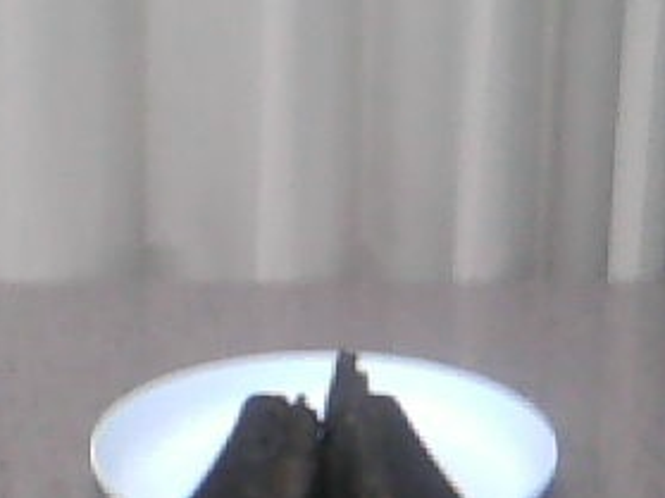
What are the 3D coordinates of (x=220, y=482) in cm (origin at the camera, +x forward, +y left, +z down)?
(10.0, 1.0, 2.0)

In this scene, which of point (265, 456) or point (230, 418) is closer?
point (265, 456)

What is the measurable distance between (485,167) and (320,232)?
118 mm

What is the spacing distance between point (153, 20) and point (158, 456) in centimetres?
36.2

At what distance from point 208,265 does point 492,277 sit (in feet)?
0.632

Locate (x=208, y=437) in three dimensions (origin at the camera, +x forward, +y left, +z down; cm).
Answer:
(50.9, 5.4, 8.1)

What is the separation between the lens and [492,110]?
0.756 m

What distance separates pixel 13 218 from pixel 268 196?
0.168 metres

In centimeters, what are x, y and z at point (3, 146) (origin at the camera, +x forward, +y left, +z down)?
(75.9, 21.4, -6.7)

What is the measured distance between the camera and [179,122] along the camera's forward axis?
773 millimetres

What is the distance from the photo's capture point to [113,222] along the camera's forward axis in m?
0.783

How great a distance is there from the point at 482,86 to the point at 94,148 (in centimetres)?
25.8

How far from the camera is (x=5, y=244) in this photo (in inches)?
30.53

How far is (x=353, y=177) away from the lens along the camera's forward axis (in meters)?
0.788

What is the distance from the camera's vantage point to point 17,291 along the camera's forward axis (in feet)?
2.505

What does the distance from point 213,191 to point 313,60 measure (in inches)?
4.40

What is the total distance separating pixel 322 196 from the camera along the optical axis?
0.781 m

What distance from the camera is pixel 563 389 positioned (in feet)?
1.928

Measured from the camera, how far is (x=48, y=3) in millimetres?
739
